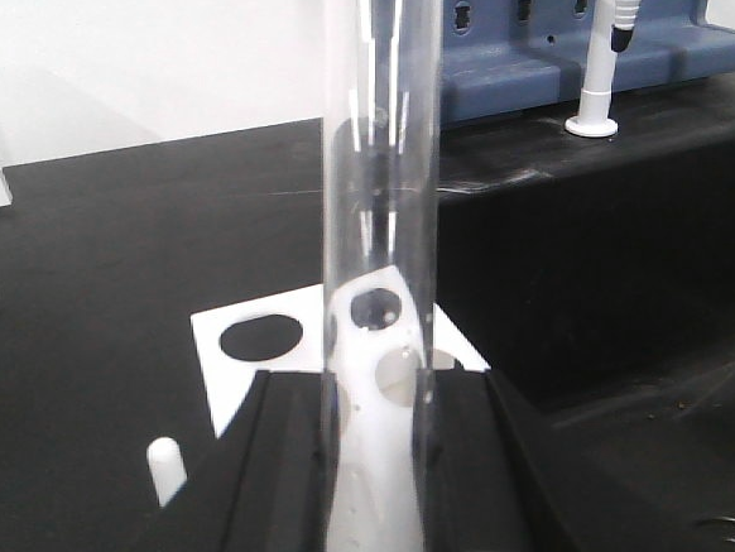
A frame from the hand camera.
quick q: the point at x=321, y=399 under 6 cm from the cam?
no
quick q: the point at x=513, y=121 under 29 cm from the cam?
no
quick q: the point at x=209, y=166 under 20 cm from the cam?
no
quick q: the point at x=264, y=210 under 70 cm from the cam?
yes
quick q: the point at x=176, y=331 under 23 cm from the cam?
no
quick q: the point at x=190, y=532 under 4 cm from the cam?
no
